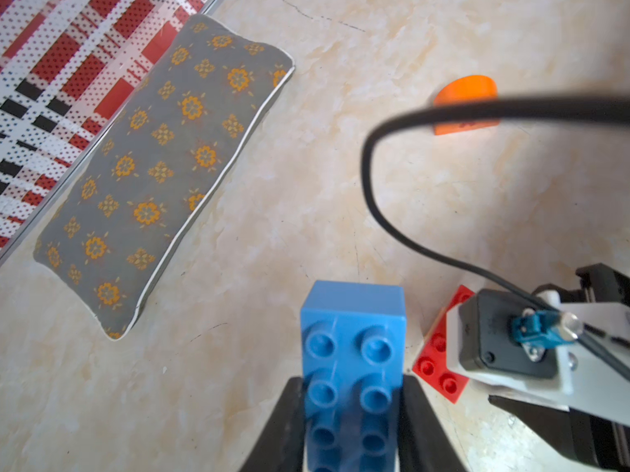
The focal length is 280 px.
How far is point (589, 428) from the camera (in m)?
0.142
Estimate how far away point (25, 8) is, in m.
0.340
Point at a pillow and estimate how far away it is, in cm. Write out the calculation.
Location: (163, 157)
Edge pixels: (77, 294), (239, 36)
Size in pixels = sqrt((239 - 77)^2 + (294 - 36)^2) = 305 px
Physical size: about 33.4 cm
Depth = focal length * physical size / size in pixels = 280 * 33.4 / 305 = 30.7 cm
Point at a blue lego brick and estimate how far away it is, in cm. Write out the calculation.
Location: (352, 317)
Edge pixels: (305, 381), (401, 386)
Size in pixels = sqrt((401 - 305)^2 + (386 - 381)^2) = 96 px
Physical size: about 2.8 cm
Depth = focal length * physical size / size in pixels = 280 * 2.8 / 96 = 8.2 cm
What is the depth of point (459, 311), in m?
0.143
